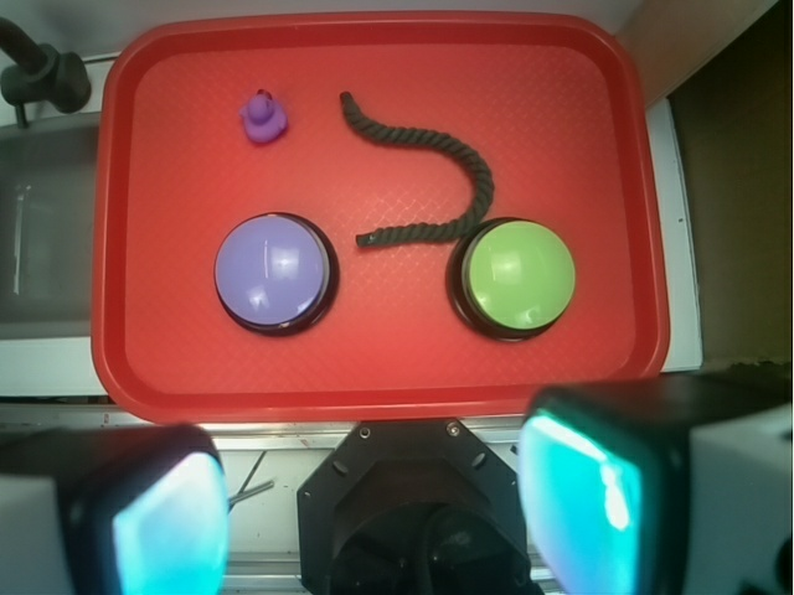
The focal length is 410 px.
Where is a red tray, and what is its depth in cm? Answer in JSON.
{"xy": [372, 373], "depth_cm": 28.8}
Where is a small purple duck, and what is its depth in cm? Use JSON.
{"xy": [263, 118], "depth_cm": 28.1}
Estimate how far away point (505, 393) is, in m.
0.281
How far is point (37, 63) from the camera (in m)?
0.268
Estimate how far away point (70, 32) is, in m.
0.284
